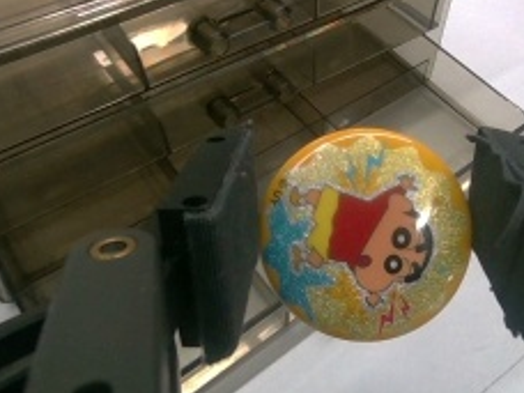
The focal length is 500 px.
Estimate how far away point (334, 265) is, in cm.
10.4
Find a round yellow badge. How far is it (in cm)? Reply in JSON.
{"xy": [366, 210], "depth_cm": 10.3}
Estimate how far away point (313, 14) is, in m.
0.192
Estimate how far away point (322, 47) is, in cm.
20.7
